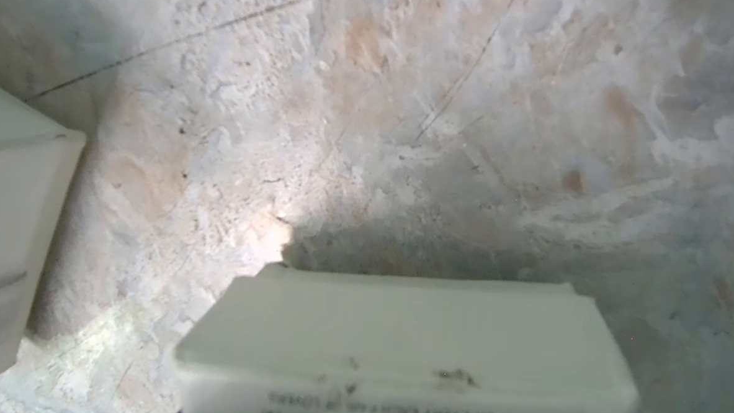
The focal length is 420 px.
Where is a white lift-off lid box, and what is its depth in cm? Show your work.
Position in the image: (364, 388)
Opposite edges: (183, 400), (637, 409)
Span in the image = √((637 - 183)² + (409 - 400)²) = 454 px
True span ≈ 7.1 cm
Distance from the camera = focal length · true span / span in the image = 420 · 7.1 / 454 = 6.6 cm
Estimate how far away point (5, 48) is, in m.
0.107
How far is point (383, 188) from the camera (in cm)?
9.9
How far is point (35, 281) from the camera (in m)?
0.110
